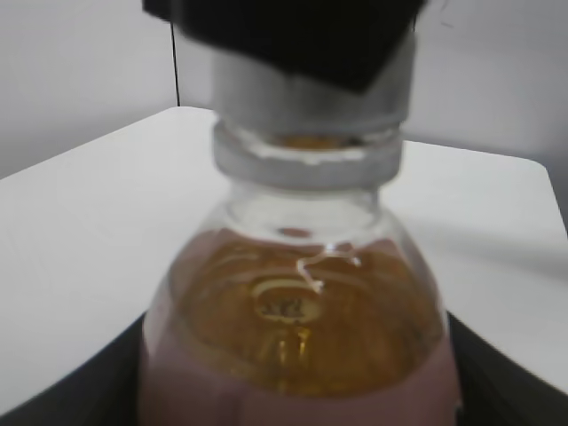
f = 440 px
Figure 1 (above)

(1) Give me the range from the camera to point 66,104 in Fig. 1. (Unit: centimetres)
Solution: Roughly 60.3 centimeters from the viewpoint.
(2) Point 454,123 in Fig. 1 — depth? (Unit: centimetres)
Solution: Somewhere near 62.0 centimeters.
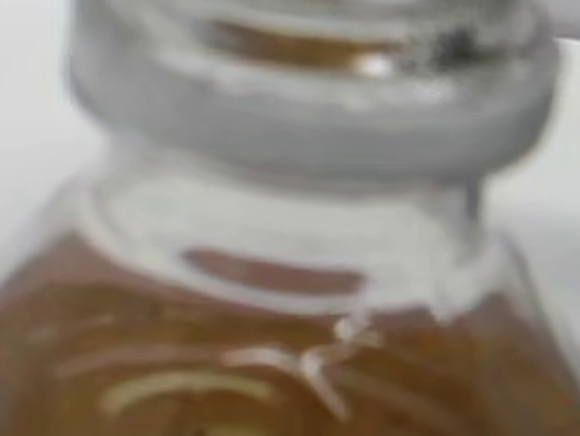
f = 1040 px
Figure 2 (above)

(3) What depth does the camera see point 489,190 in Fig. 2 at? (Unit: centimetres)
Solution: About 46.1 centimeters from the camera.
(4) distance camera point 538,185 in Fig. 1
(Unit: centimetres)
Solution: I'd estimate 51.5 centimeters.
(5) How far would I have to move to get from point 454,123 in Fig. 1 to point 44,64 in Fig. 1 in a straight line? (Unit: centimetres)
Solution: The distance is about 55.4 centimeters.
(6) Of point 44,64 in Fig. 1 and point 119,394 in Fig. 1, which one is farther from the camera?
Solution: Probably point 44,64 in Fig. 1.
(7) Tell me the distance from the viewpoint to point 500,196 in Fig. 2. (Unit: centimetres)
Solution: Somewhere near 45.6 centimeters.
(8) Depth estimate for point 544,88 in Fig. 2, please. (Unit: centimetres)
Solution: Maybe 56.8 centimeters.
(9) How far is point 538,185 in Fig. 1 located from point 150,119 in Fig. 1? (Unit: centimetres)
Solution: Just about 53.7 centimeters.
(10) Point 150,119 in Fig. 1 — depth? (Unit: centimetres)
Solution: It's about 67.3 centimeters away.
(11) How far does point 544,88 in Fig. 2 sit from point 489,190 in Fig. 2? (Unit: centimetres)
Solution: About 13.2 centimeters, straight-line.
